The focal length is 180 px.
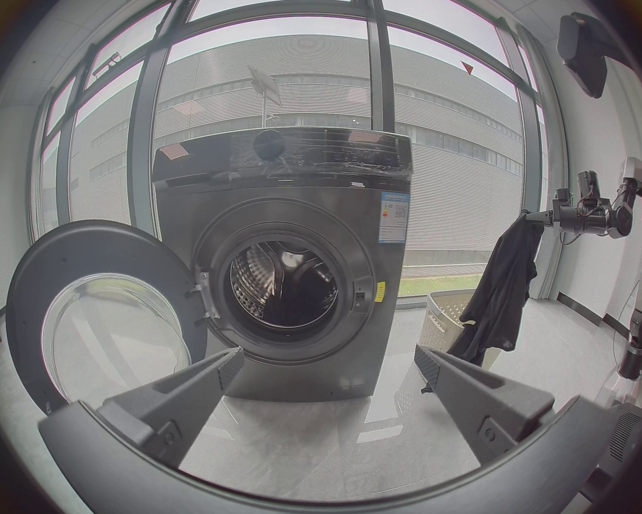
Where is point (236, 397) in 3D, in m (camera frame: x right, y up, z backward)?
(-0.325, -0.533, -0.545)

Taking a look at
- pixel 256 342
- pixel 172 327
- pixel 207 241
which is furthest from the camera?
pixel 256 342

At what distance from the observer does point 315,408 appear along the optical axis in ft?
1.786

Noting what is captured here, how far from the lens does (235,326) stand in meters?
0.443

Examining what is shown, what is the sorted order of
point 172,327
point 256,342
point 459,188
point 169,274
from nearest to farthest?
point 172,327 → point 169,274 → point 256,342 → point 459,188

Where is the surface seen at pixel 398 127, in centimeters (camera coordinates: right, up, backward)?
(44.7, 75.5, -86.5)

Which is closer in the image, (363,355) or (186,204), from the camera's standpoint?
(186,204)

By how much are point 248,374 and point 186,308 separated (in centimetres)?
31.2

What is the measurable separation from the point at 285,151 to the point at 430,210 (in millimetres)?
1061

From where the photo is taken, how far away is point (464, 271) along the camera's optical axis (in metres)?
1.200

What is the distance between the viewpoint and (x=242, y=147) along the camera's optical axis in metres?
0.311

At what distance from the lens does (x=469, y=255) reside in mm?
1163

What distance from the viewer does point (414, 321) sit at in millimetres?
1028

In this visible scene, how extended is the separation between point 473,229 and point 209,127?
1895 millimetres

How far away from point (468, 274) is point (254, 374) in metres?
1.594

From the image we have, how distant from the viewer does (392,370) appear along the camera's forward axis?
695 millimetres

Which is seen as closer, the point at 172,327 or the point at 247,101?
the point at 172,327

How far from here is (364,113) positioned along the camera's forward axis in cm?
84.3

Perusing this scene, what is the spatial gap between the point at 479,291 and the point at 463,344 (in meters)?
0.172

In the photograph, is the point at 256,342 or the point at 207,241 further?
the point at 256,342

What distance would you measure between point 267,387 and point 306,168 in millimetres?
658

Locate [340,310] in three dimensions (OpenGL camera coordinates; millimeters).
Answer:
(49, -134, -441)

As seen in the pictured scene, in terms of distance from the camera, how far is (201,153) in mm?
307
